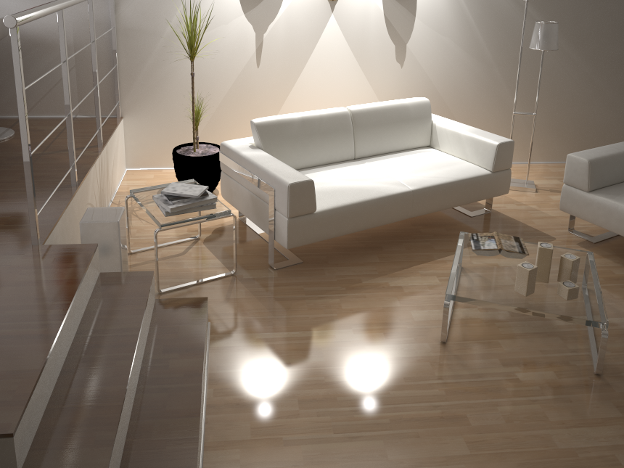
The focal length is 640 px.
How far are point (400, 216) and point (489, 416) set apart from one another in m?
1.48

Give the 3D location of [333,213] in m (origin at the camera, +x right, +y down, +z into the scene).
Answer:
(0.12, -0.12, 3.63)

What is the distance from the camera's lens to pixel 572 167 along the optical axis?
401 cm

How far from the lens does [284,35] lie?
488cm

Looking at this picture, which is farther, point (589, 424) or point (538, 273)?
point (538, 273)

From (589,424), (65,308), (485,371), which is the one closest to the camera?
(65,308)

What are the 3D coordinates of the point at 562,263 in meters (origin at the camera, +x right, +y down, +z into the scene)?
(1.21, 0.14, 3.15)

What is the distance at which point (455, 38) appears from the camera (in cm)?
506

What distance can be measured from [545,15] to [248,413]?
4.08m

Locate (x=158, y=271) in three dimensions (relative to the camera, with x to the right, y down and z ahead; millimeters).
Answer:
(-809, 193, 3412)

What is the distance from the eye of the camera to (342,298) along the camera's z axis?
11.4ft

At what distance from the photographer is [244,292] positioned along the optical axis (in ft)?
11.5

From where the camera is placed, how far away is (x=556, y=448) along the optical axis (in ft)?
8.43

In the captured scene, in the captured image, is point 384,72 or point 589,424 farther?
point 384,72

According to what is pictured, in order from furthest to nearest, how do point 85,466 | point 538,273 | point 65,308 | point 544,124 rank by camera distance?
1. point 544,124
2. point 538,273
3. point 65,308
4. point 85,466

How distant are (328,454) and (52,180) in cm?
226

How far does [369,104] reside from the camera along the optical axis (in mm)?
4390

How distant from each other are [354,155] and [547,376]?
76.9 inches

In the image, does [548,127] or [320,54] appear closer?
[320,54]

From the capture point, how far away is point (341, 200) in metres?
3.70

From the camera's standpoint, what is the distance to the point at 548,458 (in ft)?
8.29

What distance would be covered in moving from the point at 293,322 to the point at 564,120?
3486mm

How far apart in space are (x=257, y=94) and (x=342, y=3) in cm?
100
